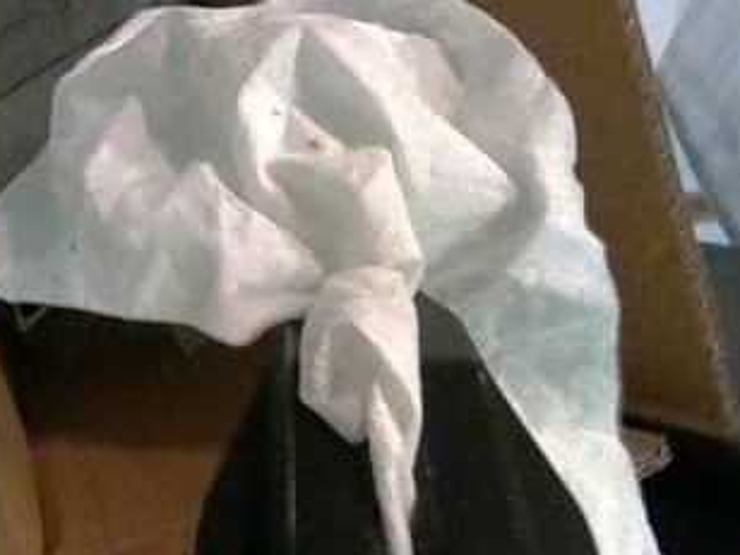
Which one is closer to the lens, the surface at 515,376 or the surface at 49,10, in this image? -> the surface at 515,376
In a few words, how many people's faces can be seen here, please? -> None at all
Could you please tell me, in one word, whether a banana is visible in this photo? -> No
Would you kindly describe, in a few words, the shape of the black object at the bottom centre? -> Tapered, narrowing towards the top
